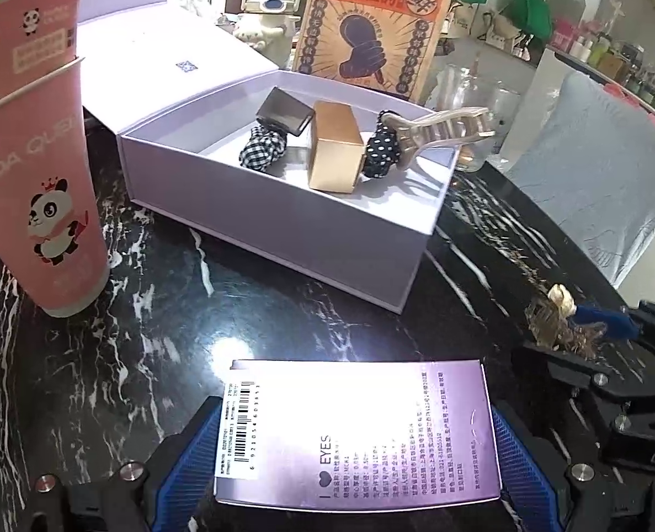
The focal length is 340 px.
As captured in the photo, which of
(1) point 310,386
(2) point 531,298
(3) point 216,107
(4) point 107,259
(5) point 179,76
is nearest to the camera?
(1) point 310,386

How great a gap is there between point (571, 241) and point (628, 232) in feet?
1.669

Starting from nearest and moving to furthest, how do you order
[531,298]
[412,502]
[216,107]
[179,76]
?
[412,502], [531,298], [179,76], [216,107]

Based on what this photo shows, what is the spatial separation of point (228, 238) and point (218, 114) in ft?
0.498

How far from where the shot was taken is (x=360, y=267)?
184 millimetres

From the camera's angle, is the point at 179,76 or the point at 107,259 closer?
the point at 107,259

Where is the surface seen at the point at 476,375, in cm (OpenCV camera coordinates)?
(5.1, 3.7, 10.3)

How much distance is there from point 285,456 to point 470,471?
0.186 feet

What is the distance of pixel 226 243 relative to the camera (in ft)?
0.708

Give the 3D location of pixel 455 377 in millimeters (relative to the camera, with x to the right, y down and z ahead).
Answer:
(43, 37, 103)

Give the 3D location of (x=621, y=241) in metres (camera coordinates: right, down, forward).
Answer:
(0.681, -0.083, 0.572)

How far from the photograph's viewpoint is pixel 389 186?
11.26 inches

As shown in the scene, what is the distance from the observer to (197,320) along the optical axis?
0.172m

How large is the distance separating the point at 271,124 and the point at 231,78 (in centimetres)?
8.3

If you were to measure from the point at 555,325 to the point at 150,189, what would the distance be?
26.9cm

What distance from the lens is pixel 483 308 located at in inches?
8.14

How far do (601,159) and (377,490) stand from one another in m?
0.894

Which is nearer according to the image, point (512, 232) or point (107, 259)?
point (107, 259)

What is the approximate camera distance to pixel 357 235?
172 millimetres

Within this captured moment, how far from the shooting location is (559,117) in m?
0.662

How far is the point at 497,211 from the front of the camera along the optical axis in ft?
0.989

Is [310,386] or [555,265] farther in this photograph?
[555,265]

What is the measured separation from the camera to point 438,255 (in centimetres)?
23.7
